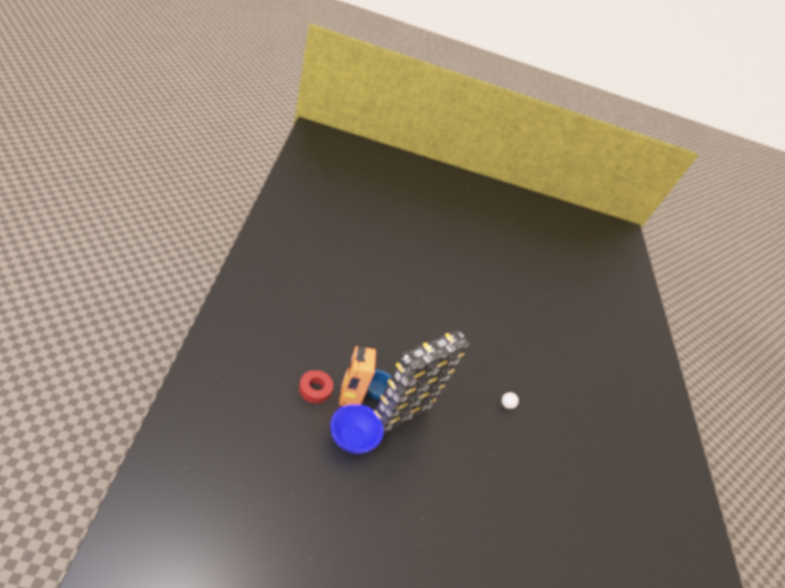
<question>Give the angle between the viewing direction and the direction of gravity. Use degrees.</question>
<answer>46 degrees.</answer>
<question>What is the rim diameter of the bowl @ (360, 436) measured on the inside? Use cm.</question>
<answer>9.1 cm.</answer>
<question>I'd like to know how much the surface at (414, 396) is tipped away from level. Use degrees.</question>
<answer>90 degrees.</answer>
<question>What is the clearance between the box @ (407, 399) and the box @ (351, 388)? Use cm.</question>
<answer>3.2 cm.</answer>
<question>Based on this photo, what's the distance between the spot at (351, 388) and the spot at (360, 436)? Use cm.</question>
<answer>9.8 cm.</answer>
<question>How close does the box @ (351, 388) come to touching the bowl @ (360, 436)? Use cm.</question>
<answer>1.0 cm.</answer>
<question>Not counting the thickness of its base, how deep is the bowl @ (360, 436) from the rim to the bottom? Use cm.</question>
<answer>3.4 cm.</answer>
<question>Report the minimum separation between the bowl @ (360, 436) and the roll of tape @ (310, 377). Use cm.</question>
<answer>4.6 cm.</answer>
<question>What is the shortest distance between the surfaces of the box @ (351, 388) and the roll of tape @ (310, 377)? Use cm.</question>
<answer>2.0 cm.</answer>
